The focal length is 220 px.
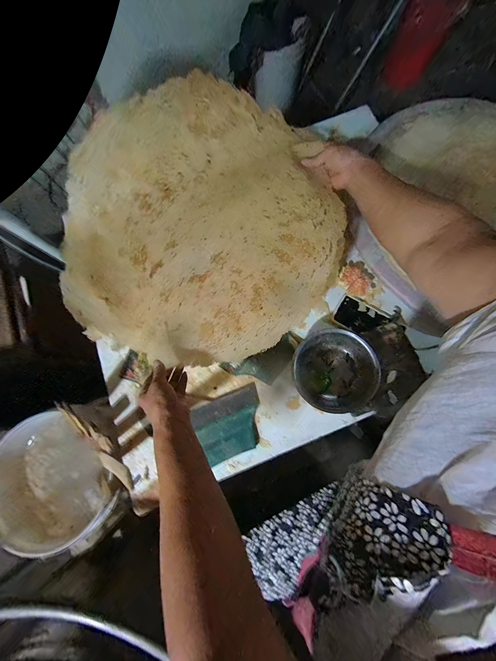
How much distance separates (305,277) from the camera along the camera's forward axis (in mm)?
412

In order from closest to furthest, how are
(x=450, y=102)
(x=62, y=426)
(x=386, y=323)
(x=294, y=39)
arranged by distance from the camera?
(x=386, y=323)
(x=62, y=426)
(x=450, y=102)
(x=294, y=39)

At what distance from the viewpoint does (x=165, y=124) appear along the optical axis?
0.470m

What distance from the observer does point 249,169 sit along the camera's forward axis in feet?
1.598

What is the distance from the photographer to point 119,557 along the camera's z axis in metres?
0.576

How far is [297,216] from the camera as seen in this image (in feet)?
1.397

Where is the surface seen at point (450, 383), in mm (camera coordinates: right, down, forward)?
(180, 47, 199)

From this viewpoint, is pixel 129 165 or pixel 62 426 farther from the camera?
pixel 62 426

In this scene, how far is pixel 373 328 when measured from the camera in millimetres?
517

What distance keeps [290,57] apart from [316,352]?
1.793 meters

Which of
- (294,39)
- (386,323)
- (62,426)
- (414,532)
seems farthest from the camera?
(294,39)

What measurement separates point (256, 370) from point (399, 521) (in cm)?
36.1

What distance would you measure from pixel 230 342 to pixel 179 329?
105 millimetres

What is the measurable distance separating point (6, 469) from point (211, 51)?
7.082 ft

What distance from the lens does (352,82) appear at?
157.3 centimetres

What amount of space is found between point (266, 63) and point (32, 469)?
7.166ft

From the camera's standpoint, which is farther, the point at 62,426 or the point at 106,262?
the point at 62,426

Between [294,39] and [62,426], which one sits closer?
[62,426]

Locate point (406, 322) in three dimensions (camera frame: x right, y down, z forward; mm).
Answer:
(381, -20, 537)

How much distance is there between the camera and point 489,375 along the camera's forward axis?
0.175 meters

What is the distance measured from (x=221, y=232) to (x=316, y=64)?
6.751 ft

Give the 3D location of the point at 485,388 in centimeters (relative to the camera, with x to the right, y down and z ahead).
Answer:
(18.6, 4.6, 17.5)

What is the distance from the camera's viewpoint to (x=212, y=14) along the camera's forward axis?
1222mm
